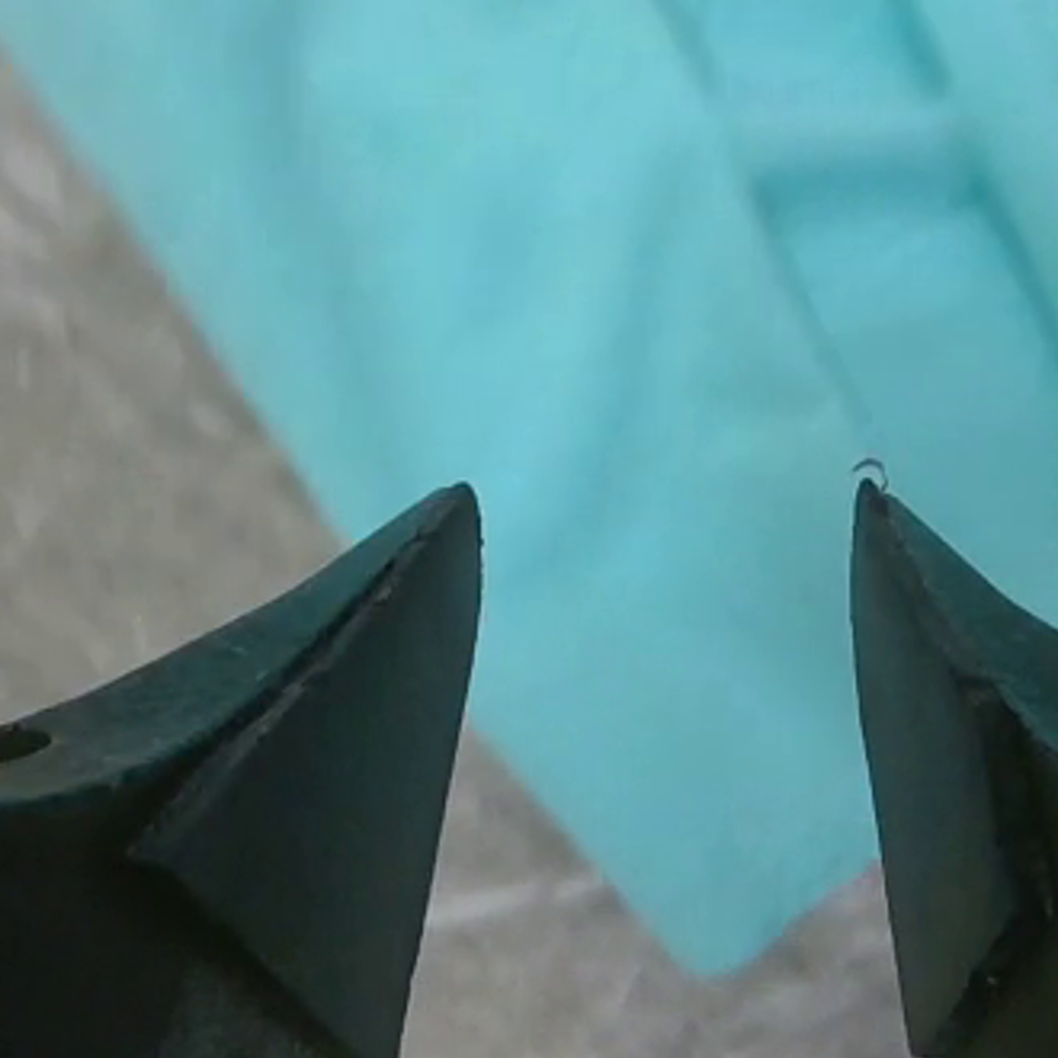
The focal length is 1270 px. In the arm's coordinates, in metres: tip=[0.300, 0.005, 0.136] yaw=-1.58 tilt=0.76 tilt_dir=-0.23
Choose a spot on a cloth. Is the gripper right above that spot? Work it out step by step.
Cloth: at (662, 59)
Spot straight below the gripper: (568, 374)
Gap right in the image: about 0.020 m
Gap up in the image: about 0.066 m
Image right, in the arm's axes = (cos(yaw), sin(yaw)) = (cos(-1.58), sin(-1.58)) = (-0.009, -1.000)
Image up, in the arm's axes = (-sin(yaw), cos(yaw)) = (1.000, -0.009)
Move = gap right * image right + gap up * image up = 0.020 * (-0.009, -1.000) + 0.066 * (1.000, -0.009) = (0.066, -0.021) m
Target = tip + move = (0.300, 0.005) + (0.066, -0.021) = (0.366, -0.016) m
Length of the move = sqrt(0.066^2 + (-0.021)^2) = 0.069 m
Lined up (within 0.02 m)? 0.069 >= 0.02, so no
